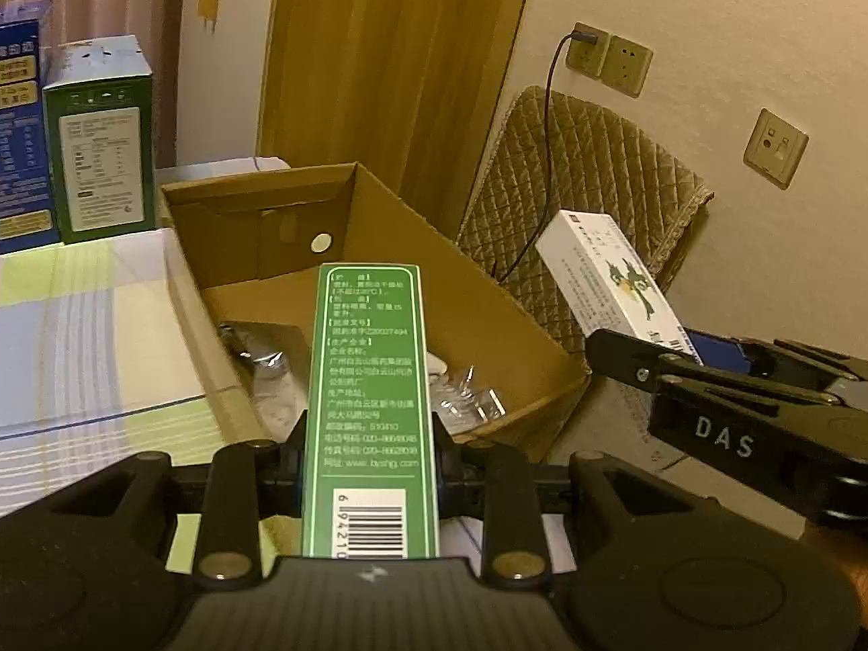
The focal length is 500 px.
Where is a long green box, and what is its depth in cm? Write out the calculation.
Pixel: (369, 381)
Edges: (308, 411), (430, 411)
Size in the image = 430 - 308 = 122 px
Actual size ~ 2.9 cm
Depth = focal length * actual size / size in the image = 500 * 2.9 / 122 = 11.9 cm
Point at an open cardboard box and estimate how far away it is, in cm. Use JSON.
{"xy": [411, 246], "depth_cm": 47.3}
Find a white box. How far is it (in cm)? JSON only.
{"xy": [611, 281], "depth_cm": 20.0}
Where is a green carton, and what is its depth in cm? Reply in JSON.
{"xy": [105, 139], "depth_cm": 48.5}
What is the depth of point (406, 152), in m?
0.947
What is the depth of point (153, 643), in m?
0.043
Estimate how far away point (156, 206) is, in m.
0.628
